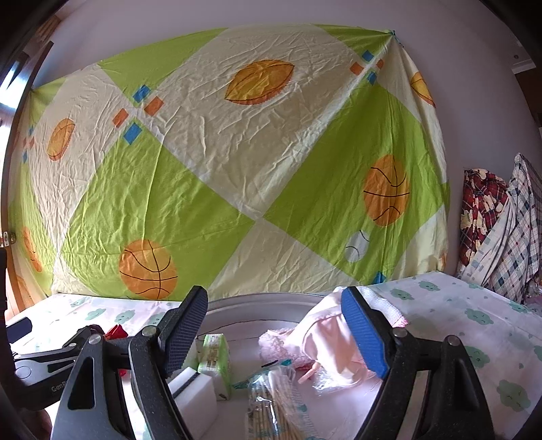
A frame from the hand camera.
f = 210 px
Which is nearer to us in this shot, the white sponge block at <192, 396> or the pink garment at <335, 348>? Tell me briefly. Going with the white sponge block.
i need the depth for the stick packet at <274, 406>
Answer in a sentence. It's roughly 131 millimetres from the lens.
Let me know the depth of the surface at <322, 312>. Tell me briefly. Looks like 178 millimetres.
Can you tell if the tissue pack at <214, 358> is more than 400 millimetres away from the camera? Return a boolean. false
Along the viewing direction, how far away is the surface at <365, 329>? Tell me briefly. Estimated at 81 millimetres.
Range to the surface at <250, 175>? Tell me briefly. Somewhere near 380 millimetres.
